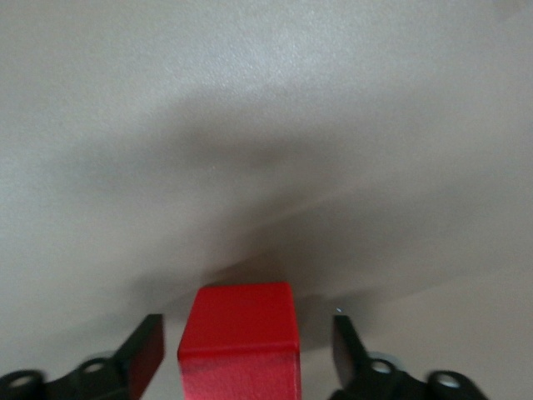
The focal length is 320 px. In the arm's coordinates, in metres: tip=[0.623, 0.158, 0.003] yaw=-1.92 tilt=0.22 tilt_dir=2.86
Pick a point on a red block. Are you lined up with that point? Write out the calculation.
Red block: at (241, 333)
Going straight down, the gripper lands at: (248, 325)
Offset right in the picture ≈ -0.002 m
Offset up in the picture ≈ 0.014 m, after correcting for the viewing angle (in raw pixels, the point is below the landing spot)
Picture right, in the arm's axes = (cos(yaw), sin(yaw)) = (cos(-1.92), sin(-1.92)) = (-0.342, -0.940)
Picture up, in the arm's axes = (-sin(yaw), cos(yaw)) = (0.940, -0.342)
Move = offset right × picture right + offset up × picture up = -0.002 × (-0.342, -0.940) + 0.014 × (0.940, -0.342) = (0.014, -0.003) m
Goal = tip + move = (0.623, 0.158) + (0.014, -0.003) = (0.637, 0.155) m
Distance to move = √(0.014² + (-0.003)²) = 0.014 m
Lined up (within 0.02 m)? 0.014 < 0.02, so yes
